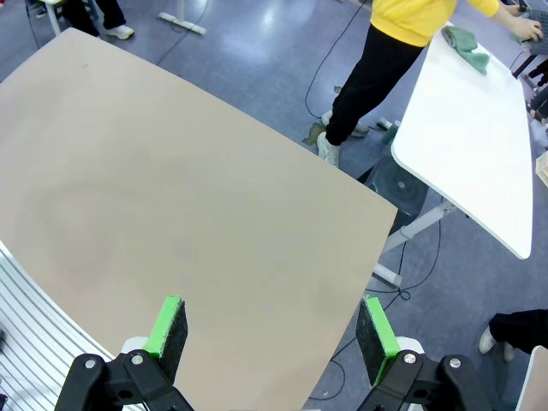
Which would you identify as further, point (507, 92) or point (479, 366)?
point (479, 366)

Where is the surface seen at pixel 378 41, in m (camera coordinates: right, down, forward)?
(0.406, -0.670, 1.046)

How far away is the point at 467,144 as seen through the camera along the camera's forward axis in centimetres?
87.0

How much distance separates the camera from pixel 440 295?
5.240ft

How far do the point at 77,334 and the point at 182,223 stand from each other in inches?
15.02

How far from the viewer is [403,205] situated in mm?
1268

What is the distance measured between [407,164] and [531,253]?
6.772 ft

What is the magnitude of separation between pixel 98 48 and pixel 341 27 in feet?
7.71

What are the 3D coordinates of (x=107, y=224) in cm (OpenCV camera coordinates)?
(-33.9, 2.6, 56.3)

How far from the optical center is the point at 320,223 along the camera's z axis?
0.65m

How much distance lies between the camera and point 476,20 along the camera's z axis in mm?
3324

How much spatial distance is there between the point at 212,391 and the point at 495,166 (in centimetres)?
105.8

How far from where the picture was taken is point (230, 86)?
1.90m

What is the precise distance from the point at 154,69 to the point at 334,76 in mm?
1698

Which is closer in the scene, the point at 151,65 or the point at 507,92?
the point at 151,65

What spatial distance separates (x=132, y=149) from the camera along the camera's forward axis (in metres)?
0.64

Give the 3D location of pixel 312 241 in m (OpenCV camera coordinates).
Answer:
(0.075, 0.060, 0.631)

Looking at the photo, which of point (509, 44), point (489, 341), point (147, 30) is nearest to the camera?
point (489, 341)

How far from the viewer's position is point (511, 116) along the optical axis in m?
1.03

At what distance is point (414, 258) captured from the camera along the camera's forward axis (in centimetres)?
166.0

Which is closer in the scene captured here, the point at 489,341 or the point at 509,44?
the point at 489,341

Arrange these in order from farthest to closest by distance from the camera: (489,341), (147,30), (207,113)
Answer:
(147,30), (489,341), (207,113)

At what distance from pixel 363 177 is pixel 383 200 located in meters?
0.90
